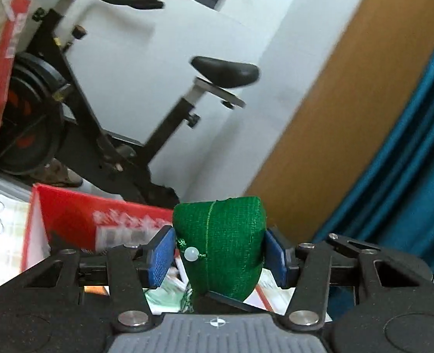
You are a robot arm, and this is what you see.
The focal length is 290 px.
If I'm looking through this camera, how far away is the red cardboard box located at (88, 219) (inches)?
15.3 in.
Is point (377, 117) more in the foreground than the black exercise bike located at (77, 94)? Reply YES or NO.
YES.
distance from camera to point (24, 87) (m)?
0.842 m.
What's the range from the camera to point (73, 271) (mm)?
80 mm.
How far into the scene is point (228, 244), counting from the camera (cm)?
13.3 cm.
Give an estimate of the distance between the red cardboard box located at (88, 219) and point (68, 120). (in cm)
75.6 cm.
